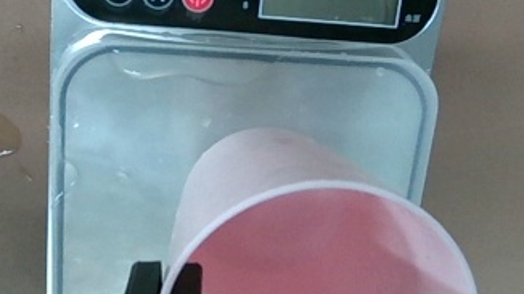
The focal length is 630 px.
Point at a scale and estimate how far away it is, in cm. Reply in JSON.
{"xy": [219, 15], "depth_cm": 23.2}
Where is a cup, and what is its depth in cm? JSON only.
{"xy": [319, 259], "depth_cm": 22.1}
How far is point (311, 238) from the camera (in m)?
0.224
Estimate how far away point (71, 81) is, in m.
0.226
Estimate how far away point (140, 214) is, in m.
0.242
